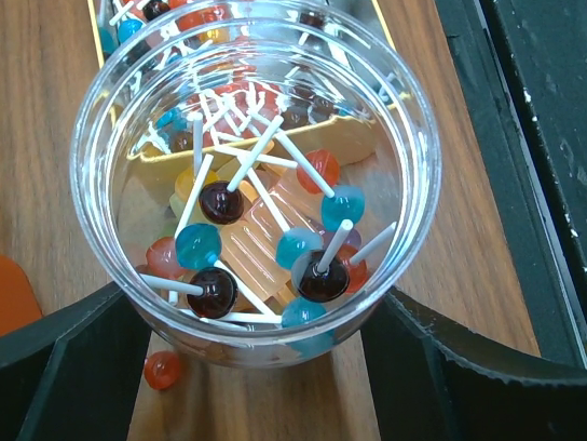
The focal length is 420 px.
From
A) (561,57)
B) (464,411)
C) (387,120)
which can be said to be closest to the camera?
(464,411)

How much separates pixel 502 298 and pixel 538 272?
0.108ft

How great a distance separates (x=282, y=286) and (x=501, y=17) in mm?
213

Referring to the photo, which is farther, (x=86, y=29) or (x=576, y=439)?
(x=86, y=29)

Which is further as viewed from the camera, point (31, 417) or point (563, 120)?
point (563, 120)

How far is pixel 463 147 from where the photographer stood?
0.713 ft

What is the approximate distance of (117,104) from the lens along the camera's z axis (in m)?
0.11

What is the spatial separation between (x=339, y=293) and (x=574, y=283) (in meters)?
0.15

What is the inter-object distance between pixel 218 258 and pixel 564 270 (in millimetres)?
178

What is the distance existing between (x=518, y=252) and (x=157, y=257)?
180 mm

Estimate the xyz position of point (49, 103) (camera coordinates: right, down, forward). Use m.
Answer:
(-0.123, -0.059, 0.204)

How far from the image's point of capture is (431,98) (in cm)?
22.4

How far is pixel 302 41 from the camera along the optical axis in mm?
125

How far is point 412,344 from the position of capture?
0.09m

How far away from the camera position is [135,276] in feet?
0.31

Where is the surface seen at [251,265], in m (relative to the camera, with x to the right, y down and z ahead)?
(-0.013, 0.014, 0.132)

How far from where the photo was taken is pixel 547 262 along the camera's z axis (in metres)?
0.21

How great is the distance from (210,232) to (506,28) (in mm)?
214

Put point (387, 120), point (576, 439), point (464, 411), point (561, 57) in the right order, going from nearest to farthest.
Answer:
point (576, 439) → point (464, 411) → point (387, 120) → point (561, 57)

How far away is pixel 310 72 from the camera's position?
132 millimetres

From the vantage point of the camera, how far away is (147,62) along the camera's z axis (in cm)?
11.5

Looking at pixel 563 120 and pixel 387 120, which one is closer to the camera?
pixel 387 120

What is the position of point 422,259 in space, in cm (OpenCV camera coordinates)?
(6.0, 1.8, 19.9)
